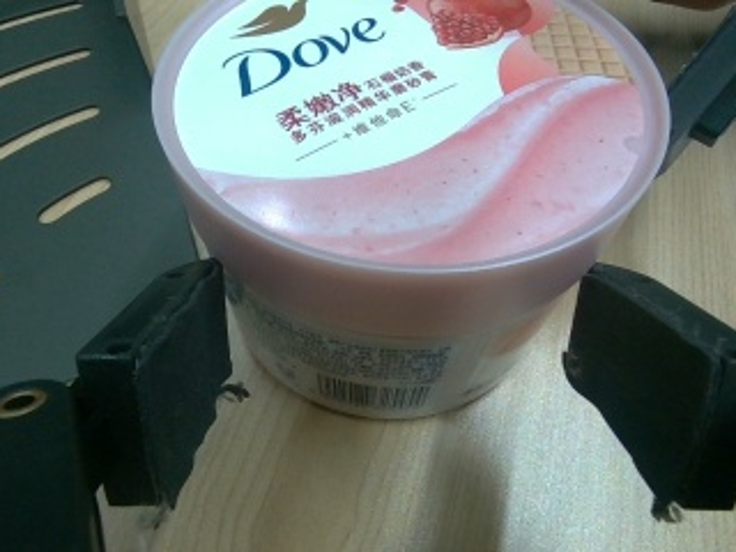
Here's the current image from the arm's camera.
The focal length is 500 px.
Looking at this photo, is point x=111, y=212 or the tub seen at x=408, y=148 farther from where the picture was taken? point x=111, y=212
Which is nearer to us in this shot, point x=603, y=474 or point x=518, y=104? point x=518, y=104
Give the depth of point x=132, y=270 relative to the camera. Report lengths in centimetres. 15cm
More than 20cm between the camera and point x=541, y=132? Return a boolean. false
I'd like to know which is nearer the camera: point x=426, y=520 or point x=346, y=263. point x=346, y=263
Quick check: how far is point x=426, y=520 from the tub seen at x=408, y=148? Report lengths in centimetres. 9cm
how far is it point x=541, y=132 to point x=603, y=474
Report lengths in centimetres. 9cm
